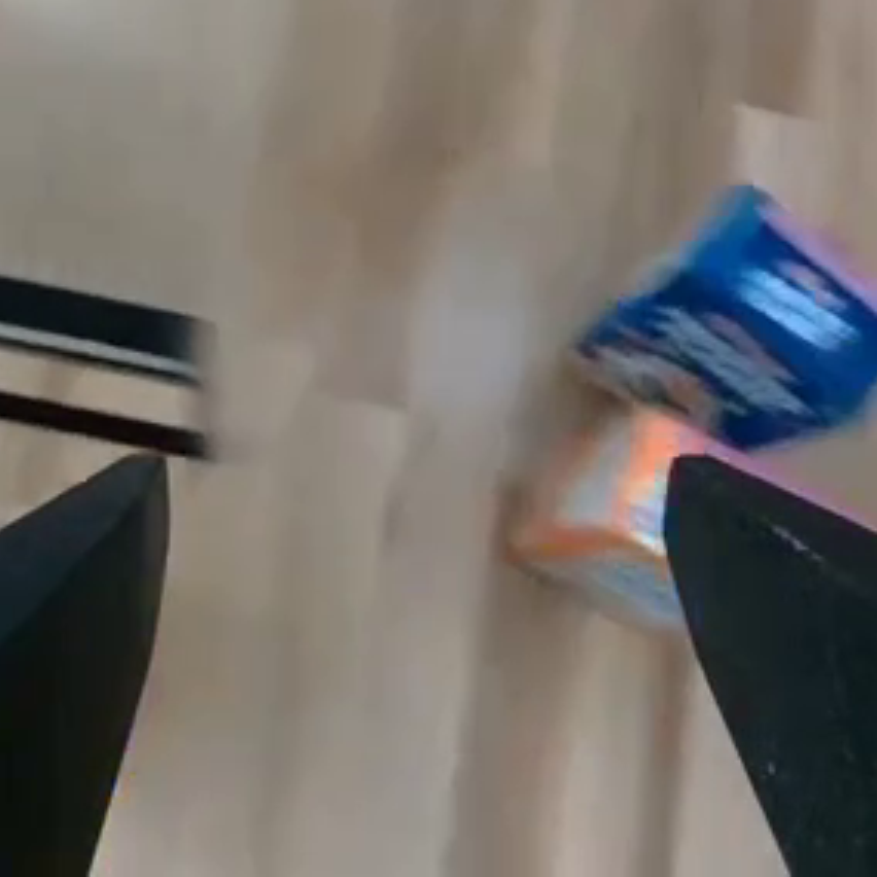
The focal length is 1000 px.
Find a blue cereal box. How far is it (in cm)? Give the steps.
Location: (755, 341)
Opposite edges: (655, 265), (847, 420)
Size in the image = √((847 - 655)² + (420 - 265)²) = 247 px
Actual size ≈ 7.6 cm
Depth = focal length · actual size / size in the image = 1000 · 7.6 / 247 = 30.8 cm
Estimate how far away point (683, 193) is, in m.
0.45
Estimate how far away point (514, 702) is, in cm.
39.0
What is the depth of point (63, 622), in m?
0.07
